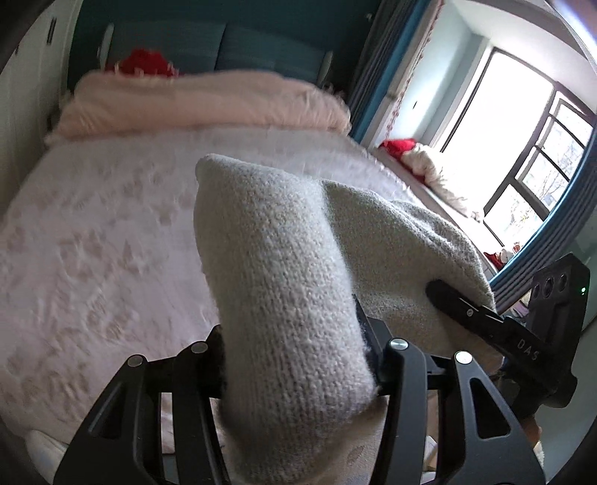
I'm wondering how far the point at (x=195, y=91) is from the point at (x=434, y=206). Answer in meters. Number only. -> 1.70
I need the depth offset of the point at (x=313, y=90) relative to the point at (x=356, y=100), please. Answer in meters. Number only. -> -0.42
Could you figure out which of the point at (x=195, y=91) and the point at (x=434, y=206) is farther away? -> point at (x=434, y=206)
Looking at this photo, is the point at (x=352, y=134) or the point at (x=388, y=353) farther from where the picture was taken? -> point at (x=352, y=134)
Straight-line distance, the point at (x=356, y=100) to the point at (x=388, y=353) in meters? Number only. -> 2.20
